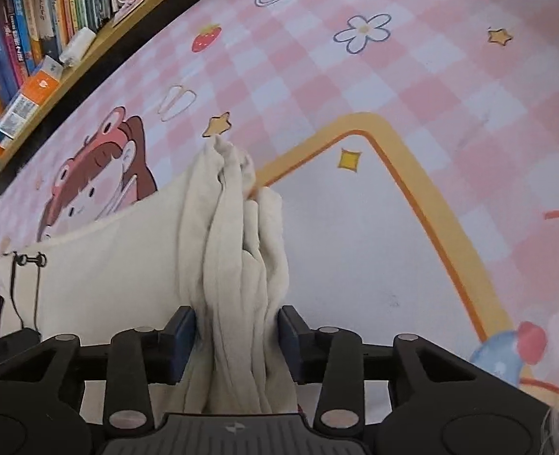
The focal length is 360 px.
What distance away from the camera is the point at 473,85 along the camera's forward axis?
0.544 ft

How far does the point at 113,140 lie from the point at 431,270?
32.7cm

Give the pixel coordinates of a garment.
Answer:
(99,273)

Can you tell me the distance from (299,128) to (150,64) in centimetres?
25.8

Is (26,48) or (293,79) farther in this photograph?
(26,48)

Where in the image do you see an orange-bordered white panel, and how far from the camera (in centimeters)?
(366,245), 16.7 centimeters

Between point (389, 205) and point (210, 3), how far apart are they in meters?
0.344

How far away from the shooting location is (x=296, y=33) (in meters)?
0.256

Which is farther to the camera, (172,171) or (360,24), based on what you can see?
(172,171)

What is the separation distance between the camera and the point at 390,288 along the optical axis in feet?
0.502

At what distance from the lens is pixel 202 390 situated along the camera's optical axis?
0.132 meters

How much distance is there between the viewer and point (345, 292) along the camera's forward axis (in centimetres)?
16.3

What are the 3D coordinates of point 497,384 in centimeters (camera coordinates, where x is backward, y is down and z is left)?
(-6.2, 3.3, -4.8)

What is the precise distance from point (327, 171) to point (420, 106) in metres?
0.064

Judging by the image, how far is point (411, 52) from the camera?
0.638 feet

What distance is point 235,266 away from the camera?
139 millimetres

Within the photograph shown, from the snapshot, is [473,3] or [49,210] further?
[49,210]

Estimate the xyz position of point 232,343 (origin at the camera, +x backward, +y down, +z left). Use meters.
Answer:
(-0.128, 0.043, 0.017)

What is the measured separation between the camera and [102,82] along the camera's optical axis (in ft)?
1.573

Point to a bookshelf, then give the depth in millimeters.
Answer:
[18,36], 392 millimeters
